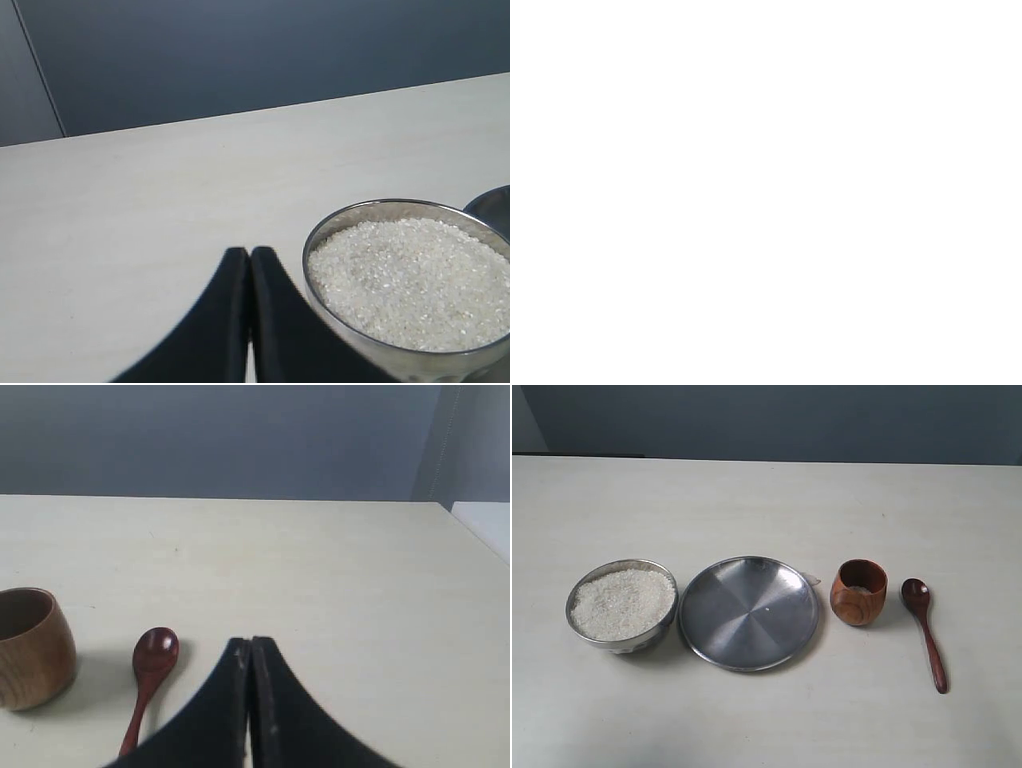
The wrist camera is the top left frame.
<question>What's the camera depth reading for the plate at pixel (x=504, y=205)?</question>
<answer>40.9 cm</answer>
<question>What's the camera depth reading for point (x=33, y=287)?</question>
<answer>39.9 cm</answer>
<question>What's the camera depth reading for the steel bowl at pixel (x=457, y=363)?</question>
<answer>23.5 cm</answer>
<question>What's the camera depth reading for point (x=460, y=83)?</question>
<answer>68.9 cm</answer>
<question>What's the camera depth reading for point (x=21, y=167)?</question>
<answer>60.6 cm</answer>
